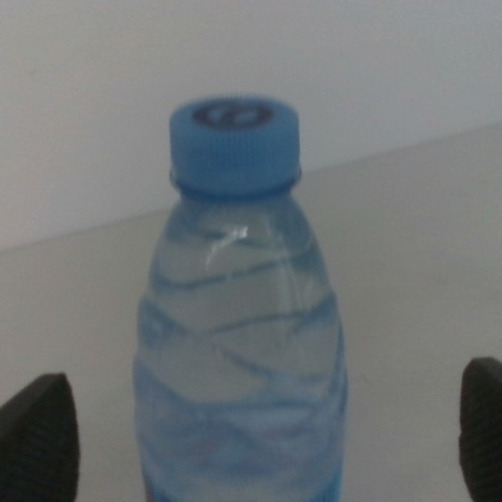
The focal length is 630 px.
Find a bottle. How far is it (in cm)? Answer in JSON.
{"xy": [215, 444], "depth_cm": 27.7}
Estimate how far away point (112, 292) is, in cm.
38.0
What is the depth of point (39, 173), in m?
0.40
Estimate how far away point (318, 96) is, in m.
0.48
